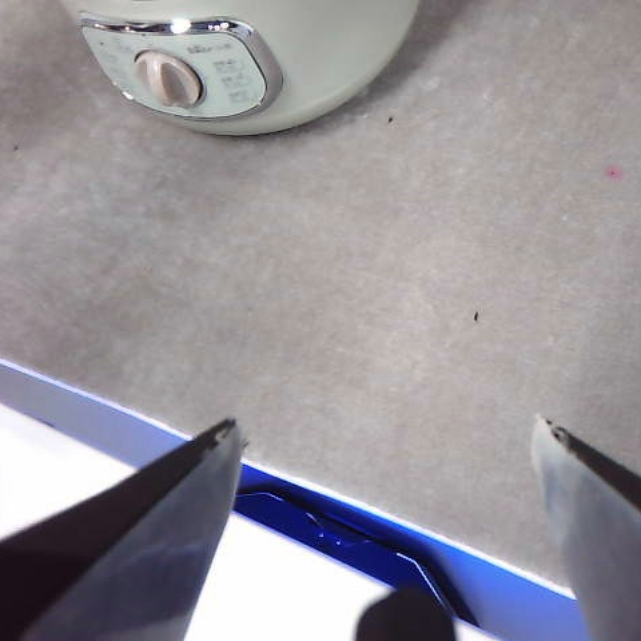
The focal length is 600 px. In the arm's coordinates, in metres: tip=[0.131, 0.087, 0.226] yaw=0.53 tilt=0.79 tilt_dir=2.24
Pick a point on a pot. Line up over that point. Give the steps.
Pot: at (335, 68)
Where the gripper would land: (448, 522)
Error right in the image ~ -0.060 m
Error up in the image ~ 0.267 m
Image right, in the arm's axes = (cos(yaw), sin(yaw)) = (cos(0.53), sin(0.53)) = (0.863, 0.506)
Image up, in the arm's axes = (-sin(yaw), cos(yaw)) = (-0.506, 0.863)
Move = error right * image right + error up * image up = -0.060 * (0.863, 0.506) + 0.267 * (-0.506, 0.863) = (-0.187, 0.200) m
New position = tip + move = (0.131, 0.087) + (-0.187, 0.200) = (-0.056, 0.287) m
Length of the move = sqrt((-0.187)**2 + 0.200**2) = 0.274 m
Lined up already (within 0.02 m)? 0.274 >= 0.02, so no
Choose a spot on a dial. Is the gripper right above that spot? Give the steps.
Dial: at (168, 79)
Where the gripper would land: (448, 522)
Error right in the image ~ -0.150 m
Error up in the image ~ 0.235 m
Image right, in the arm's axes = (cos(yaw), sin(yaw)) = (cos(0.53), sin(0.53)) = (0.863, 0.506)
Image up, in the arm's axes = (-sin(yaw), cos(yaw)) = (-0.506, 0.863)
Move = error right * image right + error up * image up = -0.150 * (0.863, 0.506) + 0.235 * (-0.506, 0.863) = (-0.248, 0.127) m
New position = tip + move = (0.131, 0.087) + (-0.248, 0.127) = (-0.117, 0.214) m
Length of the move = sqrt((-0.248)**2 + 0.127**2) = 0.279 m
Lined up (within 0.02 m)? 0.279 >= 0.02, so no
